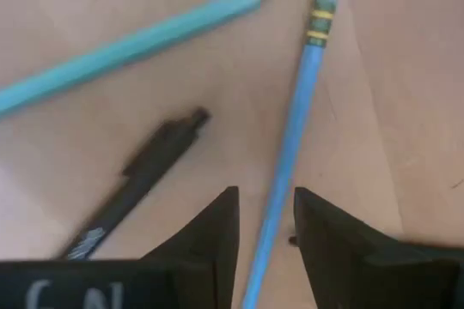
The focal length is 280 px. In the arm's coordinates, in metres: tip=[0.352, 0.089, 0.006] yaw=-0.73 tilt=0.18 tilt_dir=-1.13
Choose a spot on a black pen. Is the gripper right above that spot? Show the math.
Black pen: pixel (139, 185)
Going straight down, the gripper lands at: (260, 173)
Gap right in the picture: about -0.052 m
Gap up in the picture: about 0.001 m
Picture right, in the arm's axes = (cos(yaw), sin(yaw)) = (cos(-0.73), sin(-0.73)) = (0.745, -0.667)
Picture up, in the arm's axes = (-sin(yaw), cos(yaw)) = (0.667, 0.745)
Move = gap right * picture right + gap up * picture up = -0.052 * (0.745, -0.667) + 0.001 * (0.667, 0.745) = (-0.038, 0.035) m
Target = tip + move = (0.352, 0.089) + (-0.038, 0.035) = (0.314, 0.124) m
Length of the move = sqrt((-0.038)^2 + 0.035^2) = 0.052 m
Lined up (within 0.02 m)? 0.052 >= 0.02, so no
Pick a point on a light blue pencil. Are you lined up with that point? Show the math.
Light blue pencil: pixel (294, 136)
Going straight down, the gripper lands at: (260, 173)
Gap right in the picture: about 0.014 m
Gap up in the picture: about 0.017 m
Picture right, in the arm's axes = (cos(yaw), sin(yaw)) = (cos(-0.73), sin(-0.73)) = (0.745, -0.667)
Picture up, in the arm's axes = (-sin(yaw), cos(yaw)) = (0.667, 0.745)
Move = gap right * picture right + gap up * picture up = 0.014 * (0.745, -0.667) + 0.017 * (0.667, 0.745) = (0.022, 0.003) m
Target = tip + move = (0.352, 0.089) + (0.022, 0.003) = (0.374, 0.092) m
Length of the move = sqrt(0.022^2 + 0.003^2) = 0.022 m
Lined up (within 0.02 m)? 0.022 >= 0.02, so no
